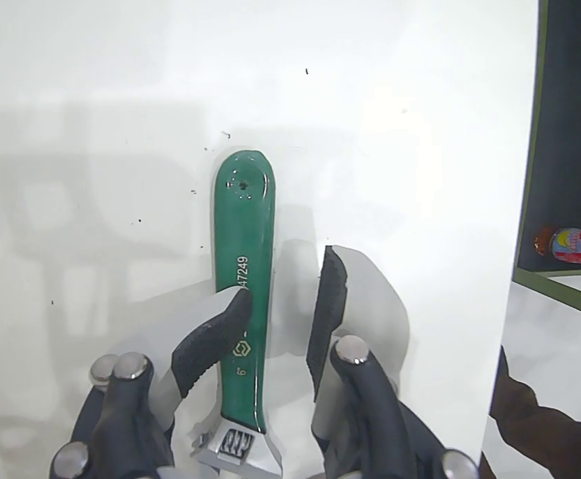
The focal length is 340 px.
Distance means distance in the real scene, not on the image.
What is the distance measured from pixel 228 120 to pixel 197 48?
0.076ft

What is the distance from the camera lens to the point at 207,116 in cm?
11.4

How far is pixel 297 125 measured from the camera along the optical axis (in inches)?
4.61

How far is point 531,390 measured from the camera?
0.731 meters

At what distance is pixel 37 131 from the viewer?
0.110 meters

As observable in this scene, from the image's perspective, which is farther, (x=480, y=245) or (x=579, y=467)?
(x=579, y=467)

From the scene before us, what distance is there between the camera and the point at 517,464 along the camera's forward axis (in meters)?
0.919

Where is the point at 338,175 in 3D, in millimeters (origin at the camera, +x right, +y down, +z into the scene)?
(16, -22, 121)

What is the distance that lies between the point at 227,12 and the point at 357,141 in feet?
0.187

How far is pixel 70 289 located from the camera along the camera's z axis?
0.121 m

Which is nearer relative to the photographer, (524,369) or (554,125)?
(554,125)

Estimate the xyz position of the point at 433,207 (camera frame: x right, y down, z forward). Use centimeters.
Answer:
(5.2, -1.1, 12.7)

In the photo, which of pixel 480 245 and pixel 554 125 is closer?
pixel 480 245

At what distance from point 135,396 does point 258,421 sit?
0.257 ft

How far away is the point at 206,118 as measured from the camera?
11.4cm

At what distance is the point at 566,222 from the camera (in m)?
0.661

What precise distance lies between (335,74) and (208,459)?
158 millimetres

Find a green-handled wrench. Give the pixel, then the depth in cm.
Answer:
(247,229), 11.5 cm
